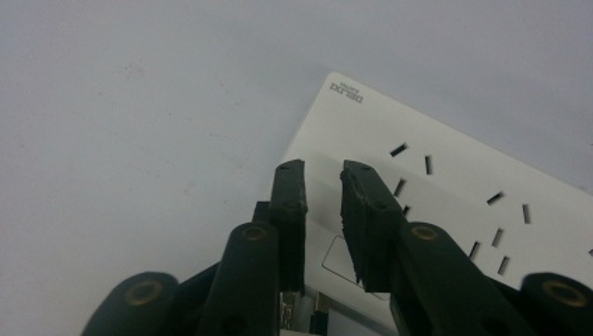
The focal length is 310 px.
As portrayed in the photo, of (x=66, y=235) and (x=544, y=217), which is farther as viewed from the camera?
(x=66, y=235)

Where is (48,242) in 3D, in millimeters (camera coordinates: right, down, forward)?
(-121, 37, 148)

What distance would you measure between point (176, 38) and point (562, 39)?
7.98 inches

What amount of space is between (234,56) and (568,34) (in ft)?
0.57

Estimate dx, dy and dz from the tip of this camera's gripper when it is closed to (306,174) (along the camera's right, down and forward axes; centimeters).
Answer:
(-0.4, -0.4, 1.4)

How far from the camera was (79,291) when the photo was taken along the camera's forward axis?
0.14 metres

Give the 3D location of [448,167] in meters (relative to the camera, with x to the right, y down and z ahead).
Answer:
(0.063, 0.000, 0.125)

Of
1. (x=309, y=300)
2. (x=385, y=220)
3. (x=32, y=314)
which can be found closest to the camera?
(x=385, y=220)

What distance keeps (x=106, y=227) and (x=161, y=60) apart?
0.09m

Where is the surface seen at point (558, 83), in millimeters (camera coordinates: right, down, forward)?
(135, -43, 155)

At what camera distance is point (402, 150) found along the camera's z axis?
0.13m

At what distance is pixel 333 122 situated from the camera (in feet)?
0.42

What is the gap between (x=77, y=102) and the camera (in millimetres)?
157

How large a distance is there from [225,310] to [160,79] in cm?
13.9

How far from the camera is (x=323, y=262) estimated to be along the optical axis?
0.397 feet

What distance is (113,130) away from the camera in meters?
0.15

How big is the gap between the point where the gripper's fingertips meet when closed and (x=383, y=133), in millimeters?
38

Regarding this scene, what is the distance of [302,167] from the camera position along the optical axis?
10.1 cm

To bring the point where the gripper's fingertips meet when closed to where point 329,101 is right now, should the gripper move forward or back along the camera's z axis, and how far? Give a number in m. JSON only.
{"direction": "forward", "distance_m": 0.018}

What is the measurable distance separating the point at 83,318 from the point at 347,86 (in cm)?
16.3

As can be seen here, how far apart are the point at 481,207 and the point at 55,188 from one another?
198 millimetres

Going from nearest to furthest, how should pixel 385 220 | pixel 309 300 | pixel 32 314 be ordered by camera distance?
pixel 385 220, pixel 309 300, pixel 32 314

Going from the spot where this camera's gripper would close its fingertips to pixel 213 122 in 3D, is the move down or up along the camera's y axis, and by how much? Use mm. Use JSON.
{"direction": "up", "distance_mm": 29}

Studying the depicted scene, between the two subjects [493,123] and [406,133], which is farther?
[493,123]

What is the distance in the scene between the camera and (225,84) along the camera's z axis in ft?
0.52

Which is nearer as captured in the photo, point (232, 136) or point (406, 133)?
point (406, 133)

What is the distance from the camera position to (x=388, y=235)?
0.232 feet
